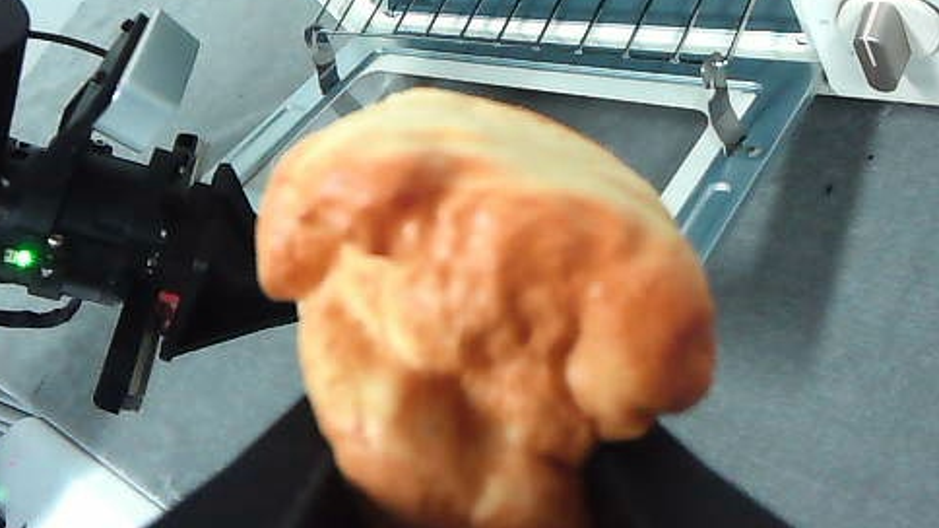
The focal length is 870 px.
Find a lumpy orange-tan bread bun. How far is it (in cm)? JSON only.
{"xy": [484, 313], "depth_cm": 7.9}
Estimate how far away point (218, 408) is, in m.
0.492
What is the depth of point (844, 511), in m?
0.311
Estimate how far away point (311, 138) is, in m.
0.093
